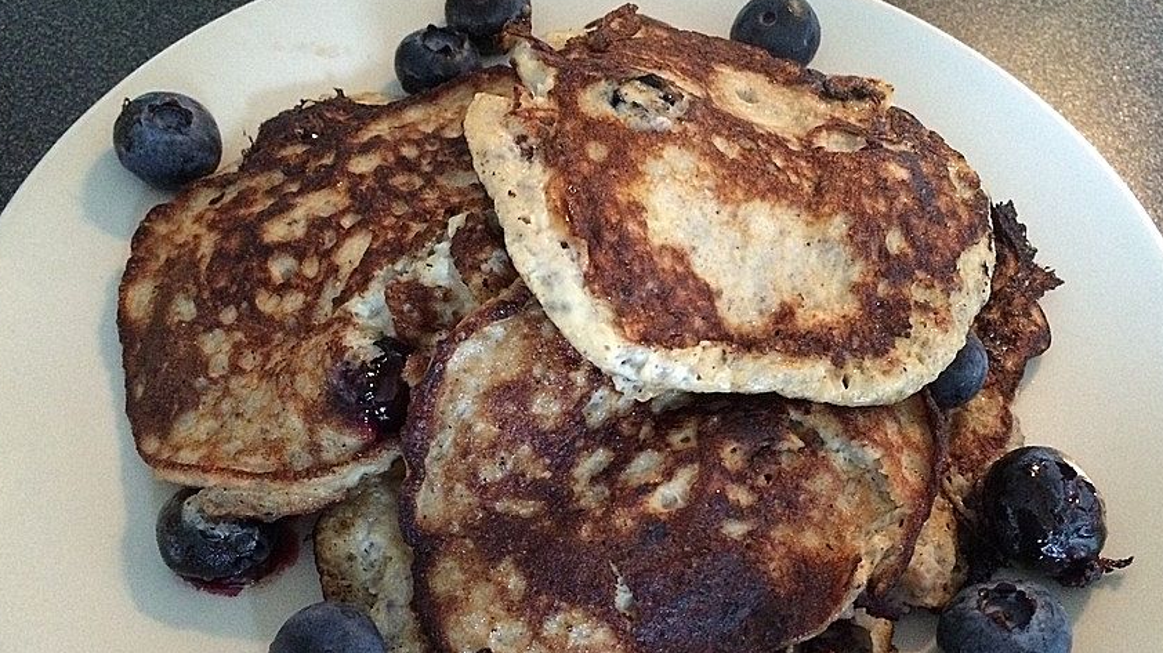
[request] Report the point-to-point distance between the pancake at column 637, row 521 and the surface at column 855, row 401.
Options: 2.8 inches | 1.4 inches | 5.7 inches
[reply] 1.4 inches
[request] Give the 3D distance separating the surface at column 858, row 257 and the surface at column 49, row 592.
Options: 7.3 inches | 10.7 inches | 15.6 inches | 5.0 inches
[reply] 5.0 inches
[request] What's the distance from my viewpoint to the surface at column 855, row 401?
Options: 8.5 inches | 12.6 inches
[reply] 8.5 inches
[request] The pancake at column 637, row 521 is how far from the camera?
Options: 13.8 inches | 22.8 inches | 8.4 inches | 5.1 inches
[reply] 8.4 inches
